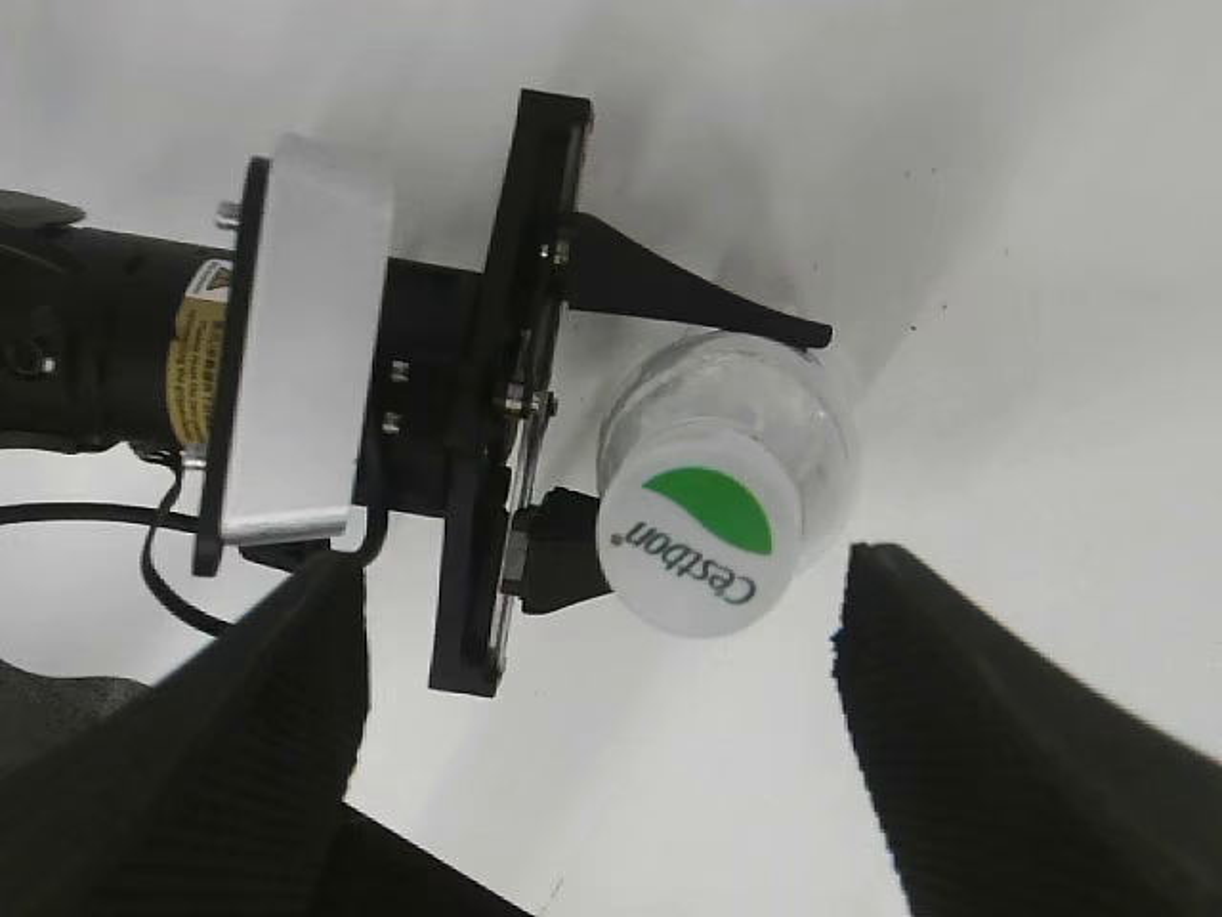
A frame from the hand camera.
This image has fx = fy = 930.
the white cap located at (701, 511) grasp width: 31mm
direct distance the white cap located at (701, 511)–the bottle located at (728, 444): 12mm
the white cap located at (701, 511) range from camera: 143mm
